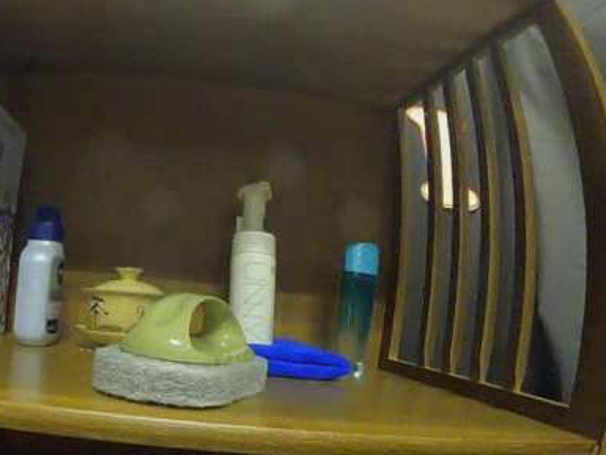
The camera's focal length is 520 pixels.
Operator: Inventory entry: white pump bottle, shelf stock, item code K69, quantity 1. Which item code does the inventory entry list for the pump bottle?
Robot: K69
Operator: Judge whether the white pump bottle at [252, 268] lies more than 110cm away from the camera. Return a boolean.
Robot: false
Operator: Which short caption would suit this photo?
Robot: Bottles, a lidded pot and a handled scrubber sit on a wooden shelf.
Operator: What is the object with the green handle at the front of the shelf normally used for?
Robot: Scrubbing surfaces clean
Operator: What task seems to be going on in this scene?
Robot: Household items on a wooden shelf seem to be getting tidied or picked up.
